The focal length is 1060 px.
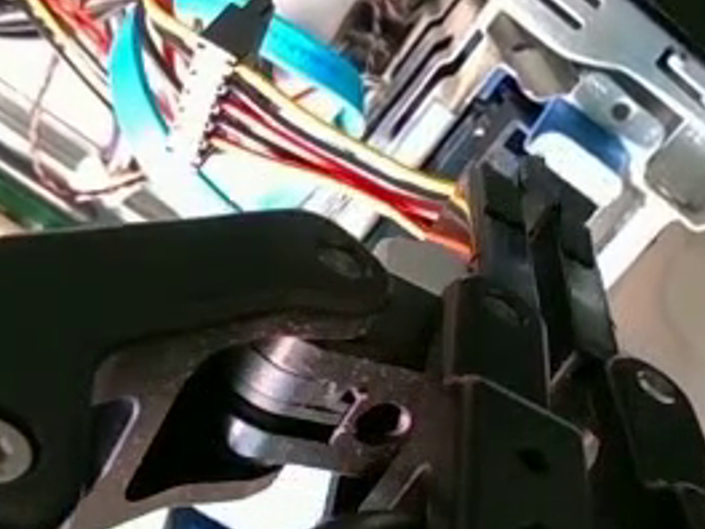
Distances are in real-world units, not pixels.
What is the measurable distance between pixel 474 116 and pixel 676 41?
0.128 feet

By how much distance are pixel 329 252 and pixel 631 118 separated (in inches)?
2.97

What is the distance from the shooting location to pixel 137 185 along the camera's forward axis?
0.328 meters

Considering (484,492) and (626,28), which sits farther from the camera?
(626,28)

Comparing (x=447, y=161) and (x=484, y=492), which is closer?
(x=484, y=492)

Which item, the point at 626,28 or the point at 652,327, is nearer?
the point at 626,28

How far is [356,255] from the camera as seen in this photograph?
11.6 cm

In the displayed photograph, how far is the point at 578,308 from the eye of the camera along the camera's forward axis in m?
0.137

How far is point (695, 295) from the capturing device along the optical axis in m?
0.276

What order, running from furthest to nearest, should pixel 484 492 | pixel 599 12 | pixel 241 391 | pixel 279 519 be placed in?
1. pixel 279 519
2. pixel 599 12
3. pixel 241 391
4. pixel 484 492

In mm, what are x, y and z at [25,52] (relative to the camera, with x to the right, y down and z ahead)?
(-96, -62, 323)

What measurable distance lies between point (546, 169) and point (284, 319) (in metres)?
0.075

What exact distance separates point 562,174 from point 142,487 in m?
0.088

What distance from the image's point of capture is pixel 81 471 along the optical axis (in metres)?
0.077

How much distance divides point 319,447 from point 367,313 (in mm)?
17

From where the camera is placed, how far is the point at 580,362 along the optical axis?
0.130 m

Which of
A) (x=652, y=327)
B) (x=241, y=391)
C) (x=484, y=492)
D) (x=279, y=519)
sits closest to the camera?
(x=484, y=492)

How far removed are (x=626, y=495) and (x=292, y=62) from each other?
0.426 feet

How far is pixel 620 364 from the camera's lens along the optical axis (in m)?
0.127

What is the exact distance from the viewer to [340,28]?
308mm

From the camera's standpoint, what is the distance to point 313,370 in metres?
0.113

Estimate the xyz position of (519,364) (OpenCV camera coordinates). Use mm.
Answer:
(18, 11, 112)

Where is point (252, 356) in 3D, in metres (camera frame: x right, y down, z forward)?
(-0.010, 0.010, 0.111)
